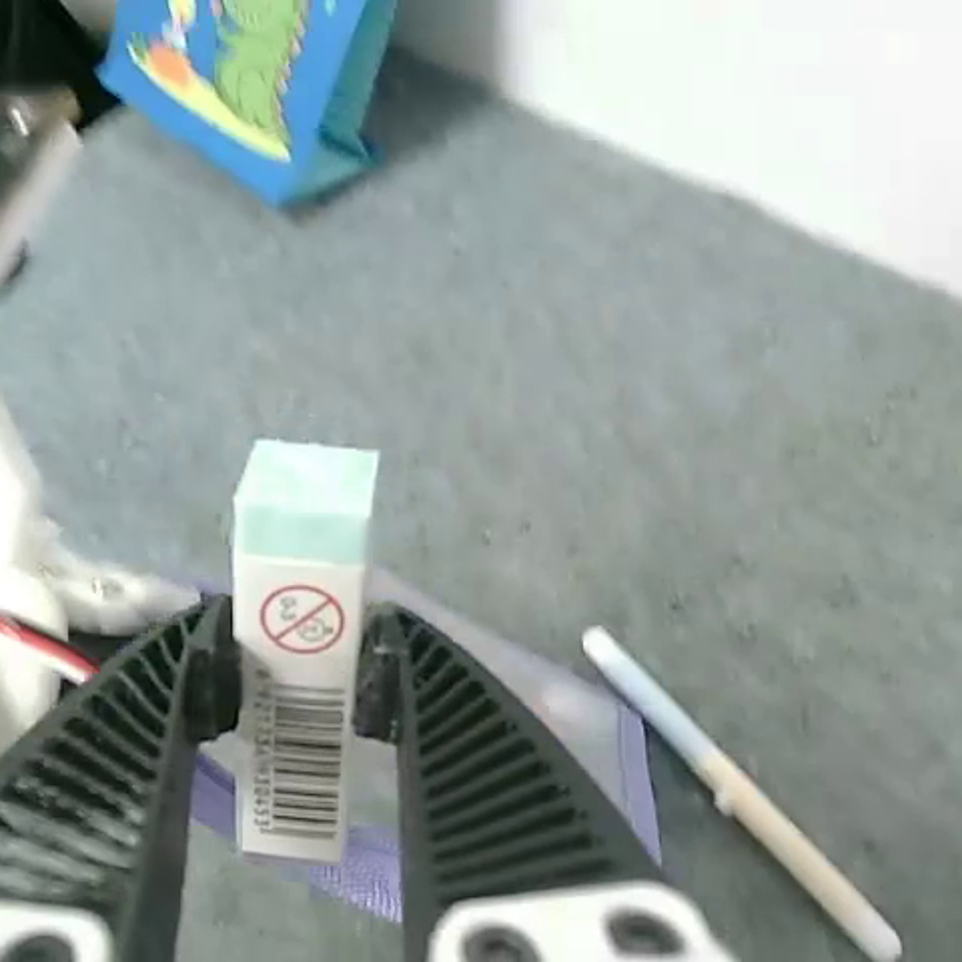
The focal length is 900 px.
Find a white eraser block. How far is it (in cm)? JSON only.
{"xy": [299, 692], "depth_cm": 13.0}
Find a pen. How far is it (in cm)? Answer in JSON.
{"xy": [732, 790], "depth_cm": 32.8}
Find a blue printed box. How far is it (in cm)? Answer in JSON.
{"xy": [261, 81], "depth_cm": 54.7}
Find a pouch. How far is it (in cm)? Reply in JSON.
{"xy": [592, 720], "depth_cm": 35.3}
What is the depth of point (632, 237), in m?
0.51
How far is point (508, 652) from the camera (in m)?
0.38
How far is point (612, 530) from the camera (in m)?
0.41
